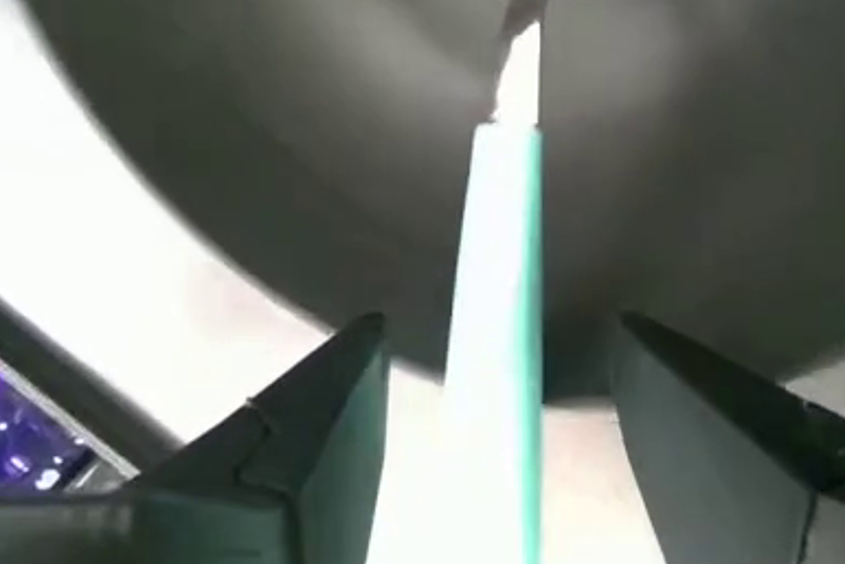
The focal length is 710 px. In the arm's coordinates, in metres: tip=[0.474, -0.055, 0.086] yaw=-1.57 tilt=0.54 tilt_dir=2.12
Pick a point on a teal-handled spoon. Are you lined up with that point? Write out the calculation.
Teal-handled spoon: at (505, 266)
Spot straight below the gripper: (505, 350)
Gap right in the image ~ -0.004 m
Gap up in the image ~ 0.009 m
Image right, in the arm's axes = (cos(yaw), sin(yaw)) = (cos(-1.57), sin(-1.57)) = (0.001, -1.000)
Image up, in the arm's axes = (-sin(yaw), cos(yaw)) = (1.000, 0.001)
Move = gap right * image right + gap up * image up = -0.004 * (0.001, -1.000) + 0.009 * (1.000, 0.001) = (0.009, 0.004) m
Target = tip + move = (0.474, -0.055) + (0.009, 0.004) = (0.483, -0.051) m
Length of the move = sqrt(0.009**2 + 0.004**2) = 0.010 m
Lined up (within 0.02 m)? 0.010 < 0.02, so yes
